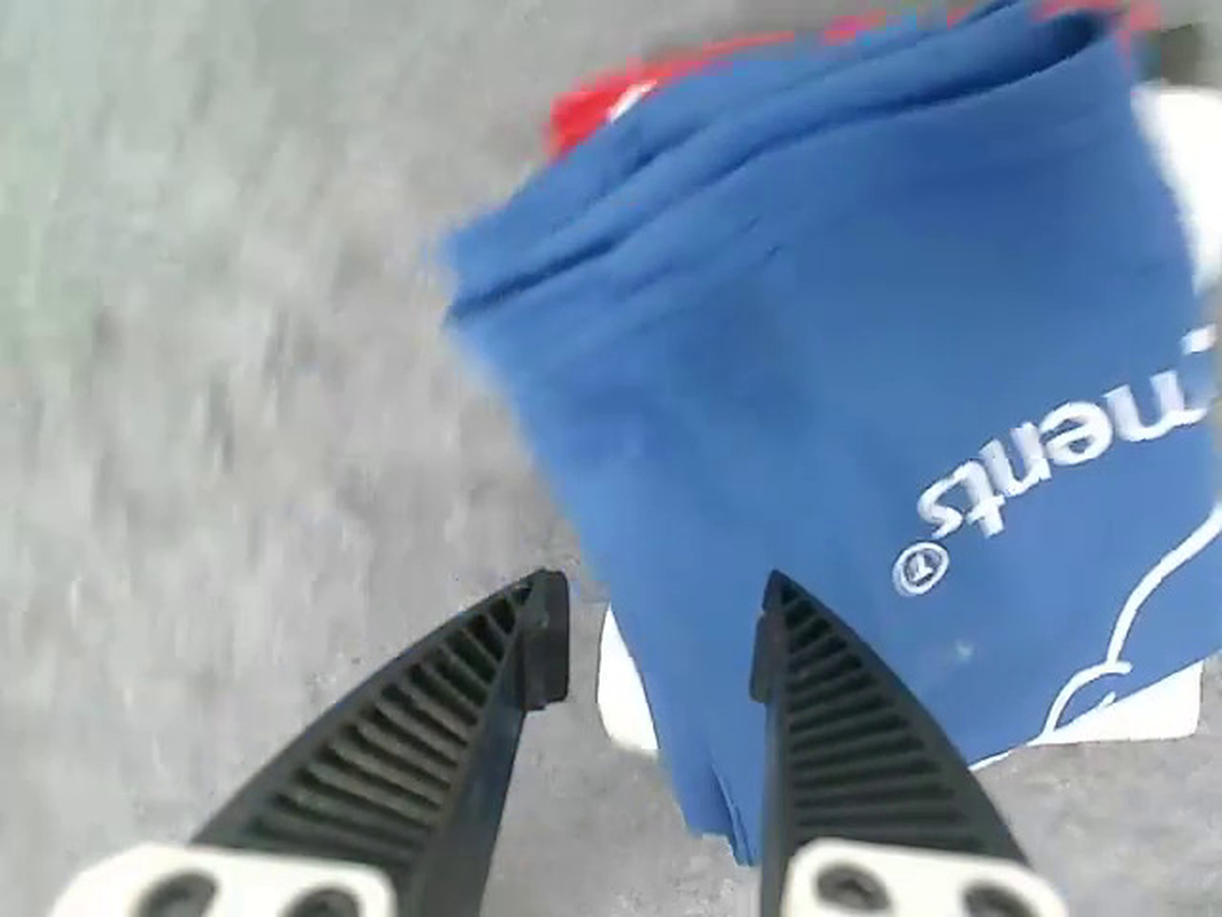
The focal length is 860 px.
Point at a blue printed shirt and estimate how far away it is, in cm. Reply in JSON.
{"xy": [860, 383], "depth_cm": 17.0}
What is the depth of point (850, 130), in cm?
15.3
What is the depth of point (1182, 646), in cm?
20.1
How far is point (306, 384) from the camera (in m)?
0.24
